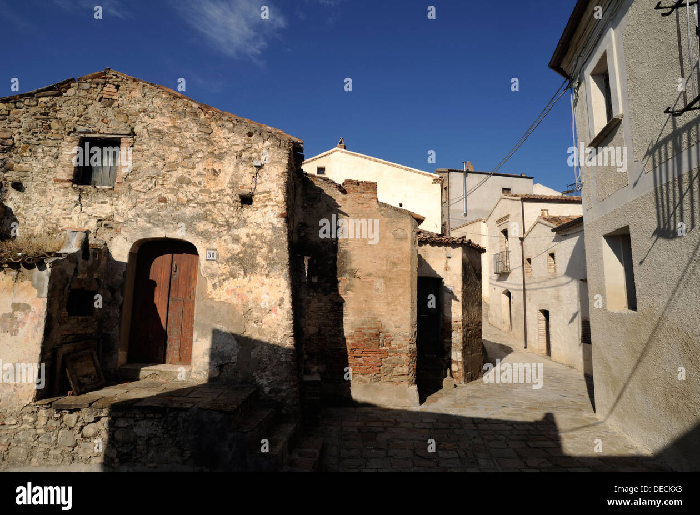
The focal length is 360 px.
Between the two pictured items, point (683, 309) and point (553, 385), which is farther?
point (553, 385)

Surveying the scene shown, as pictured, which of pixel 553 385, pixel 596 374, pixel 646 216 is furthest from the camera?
pixel 553 385

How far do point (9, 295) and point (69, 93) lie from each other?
3.81 meters

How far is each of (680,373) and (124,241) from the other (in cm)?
839

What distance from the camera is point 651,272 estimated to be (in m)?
5.43

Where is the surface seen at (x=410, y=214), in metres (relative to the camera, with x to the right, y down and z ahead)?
(1.45, -1.03, 8.73)

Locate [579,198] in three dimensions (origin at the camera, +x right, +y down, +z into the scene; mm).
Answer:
(11859, -3049, 18867)

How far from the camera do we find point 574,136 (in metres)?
8.18

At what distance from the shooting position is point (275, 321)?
5791mm

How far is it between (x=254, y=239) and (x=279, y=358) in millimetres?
1955

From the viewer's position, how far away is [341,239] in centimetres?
858

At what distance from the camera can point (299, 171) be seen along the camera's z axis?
8227 millimetres

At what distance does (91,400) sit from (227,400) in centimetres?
178

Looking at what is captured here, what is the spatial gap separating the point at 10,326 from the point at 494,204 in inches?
1019

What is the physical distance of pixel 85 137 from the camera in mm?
6410

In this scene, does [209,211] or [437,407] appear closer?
[209,211]

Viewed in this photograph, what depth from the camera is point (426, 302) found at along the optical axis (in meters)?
11.1

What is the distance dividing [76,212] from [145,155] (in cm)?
148

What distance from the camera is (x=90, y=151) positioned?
6.43 meters

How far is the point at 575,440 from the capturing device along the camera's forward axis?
624 centimetres

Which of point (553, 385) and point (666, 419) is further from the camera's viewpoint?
point (553, 385)

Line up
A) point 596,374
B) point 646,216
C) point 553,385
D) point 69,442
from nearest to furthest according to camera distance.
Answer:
point 69,442 < point 646,216 < point 596,374 < point 553,385

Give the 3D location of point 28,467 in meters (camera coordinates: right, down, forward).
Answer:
(-4.09, 2.67, 4.64)
